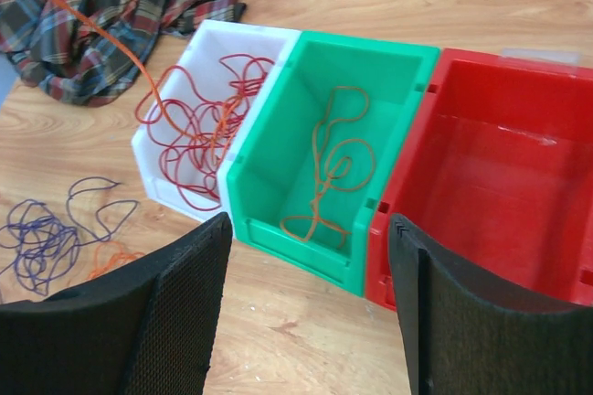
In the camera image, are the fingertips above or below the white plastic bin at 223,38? below
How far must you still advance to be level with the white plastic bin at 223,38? 26.4 cm
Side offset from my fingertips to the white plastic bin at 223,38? 9.5 cm left
